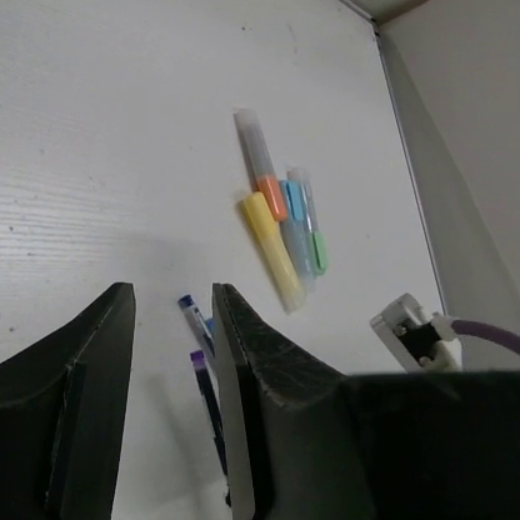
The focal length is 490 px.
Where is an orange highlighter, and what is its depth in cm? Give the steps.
Location: (246, 121)
Edge pixels: (243, 109), (278, 220)
Size in pixels = √((278 - 243)² + (220 - 109)²) = 116 px
True size ≈ 12.0 cm
Distance from the camera = focal length · true size / size in pixels = 490 · 12.0 / 116 = 50.7 cm
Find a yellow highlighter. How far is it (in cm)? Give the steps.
Location: (264, 225)
Edge pixels: (251, 195), (299, 308)
Size in pixels = √((299 - 251)² + (308 - 195)²) = 123 px
True size ≈ 11.8 cm
Distance from the camera = focal length · true size / size in pixels = 490 · 11.8 / 123 = 47.0 cm
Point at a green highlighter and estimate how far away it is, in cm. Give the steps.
Location: (300, 175)
Edge pixels: (296, 168), (325, 272)
Size in pixels = √((325 - 296)² + (272 - 168)²) = 108 px
True size ≈ 11.7 cm
Distance from the camera = focal length · true size / size in pixels = 490 · 11.7 / 108 = 53.1 cm
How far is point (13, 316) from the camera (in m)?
0.293
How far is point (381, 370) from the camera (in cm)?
55.4
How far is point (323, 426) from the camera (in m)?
0.045
